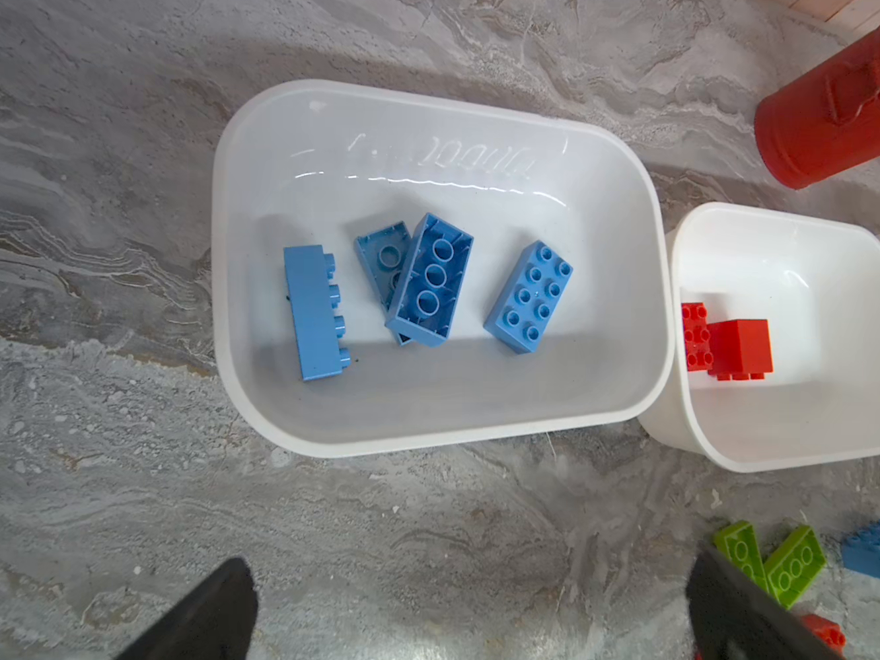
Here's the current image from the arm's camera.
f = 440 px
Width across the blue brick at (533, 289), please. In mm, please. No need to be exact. 35 mm
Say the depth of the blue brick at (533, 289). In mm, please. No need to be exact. 282 mm
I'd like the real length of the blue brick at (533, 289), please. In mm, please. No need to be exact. 64 mm
